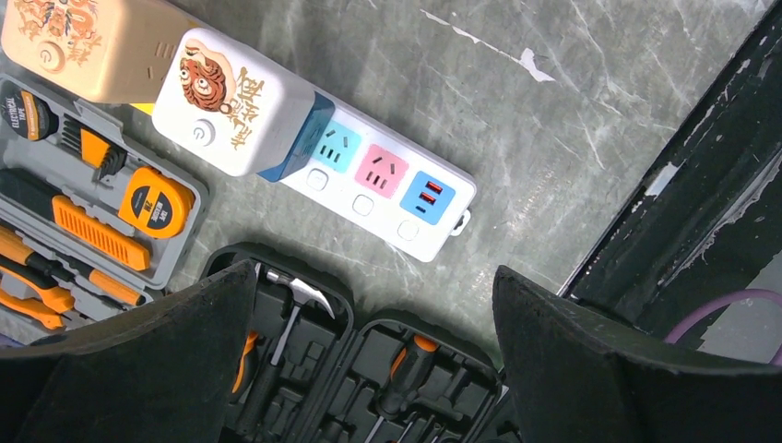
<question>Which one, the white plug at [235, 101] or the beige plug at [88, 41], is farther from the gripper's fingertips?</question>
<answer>beige plug</answer>
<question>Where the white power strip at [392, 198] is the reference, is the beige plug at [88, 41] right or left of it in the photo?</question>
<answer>left</answer>
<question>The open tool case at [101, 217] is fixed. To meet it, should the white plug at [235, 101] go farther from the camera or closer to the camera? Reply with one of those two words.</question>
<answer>farther</answer>
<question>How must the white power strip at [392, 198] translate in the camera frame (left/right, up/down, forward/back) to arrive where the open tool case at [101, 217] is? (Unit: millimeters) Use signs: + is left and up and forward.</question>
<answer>(273, -14, 52)</answer>
